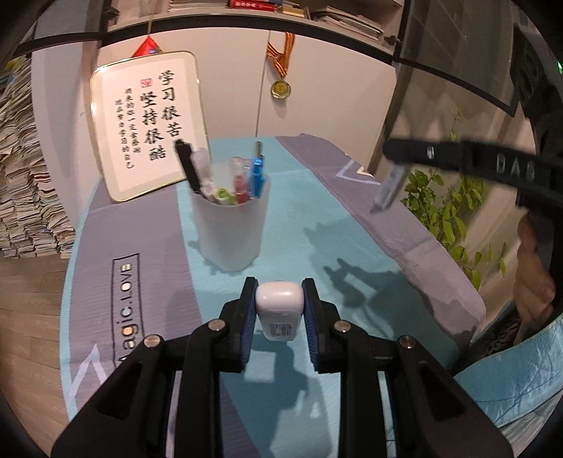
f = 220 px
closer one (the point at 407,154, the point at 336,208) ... point at 407,154
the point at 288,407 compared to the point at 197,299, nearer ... point at 288,407
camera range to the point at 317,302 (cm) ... 9.7
